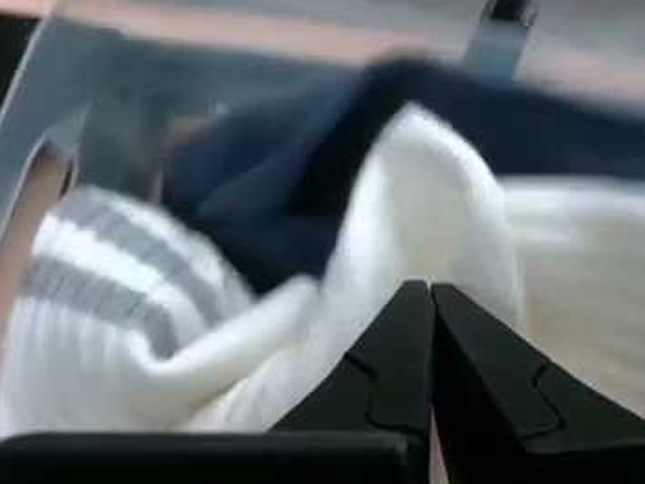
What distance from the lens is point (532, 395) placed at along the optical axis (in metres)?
0.06

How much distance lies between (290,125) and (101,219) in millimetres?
58

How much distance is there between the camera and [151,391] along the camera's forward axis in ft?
0.47

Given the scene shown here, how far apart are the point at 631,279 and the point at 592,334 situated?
1.5cm

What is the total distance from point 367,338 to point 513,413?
2.4 centimetres

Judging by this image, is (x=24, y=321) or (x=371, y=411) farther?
(x=24, y=321)

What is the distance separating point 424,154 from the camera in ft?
0.41

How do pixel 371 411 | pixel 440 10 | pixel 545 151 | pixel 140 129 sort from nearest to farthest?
pixel 371 411 → pixel 545 151 → pixel 140 129 → pixel 440 10

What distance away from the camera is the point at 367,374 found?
0.07 m

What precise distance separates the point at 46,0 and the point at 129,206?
117 millimetres

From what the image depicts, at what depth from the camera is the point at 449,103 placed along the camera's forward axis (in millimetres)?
154

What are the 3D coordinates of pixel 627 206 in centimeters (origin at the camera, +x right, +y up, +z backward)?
(6.6, 0.8, -12.3)

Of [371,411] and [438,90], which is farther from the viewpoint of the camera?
[438,90]

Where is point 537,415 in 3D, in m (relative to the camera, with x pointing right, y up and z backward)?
(0.022, -0.018, -0.060)

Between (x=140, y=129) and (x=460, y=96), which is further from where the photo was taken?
(x=140, y=129)

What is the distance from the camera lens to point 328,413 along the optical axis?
0.06 metres

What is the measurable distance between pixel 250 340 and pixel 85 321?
0.05 meters

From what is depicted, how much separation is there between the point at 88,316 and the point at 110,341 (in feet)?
0.04

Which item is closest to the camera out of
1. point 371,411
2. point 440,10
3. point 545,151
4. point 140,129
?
point 371,411

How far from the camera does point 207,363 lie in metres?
0.14

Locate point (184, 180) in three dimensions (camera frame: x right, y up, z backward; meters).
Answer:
(-0.039, 0.018, -0.171)

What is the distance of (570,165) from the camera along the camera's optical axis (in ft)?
0.49

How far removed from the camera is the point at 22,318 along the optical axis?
0.539 ft
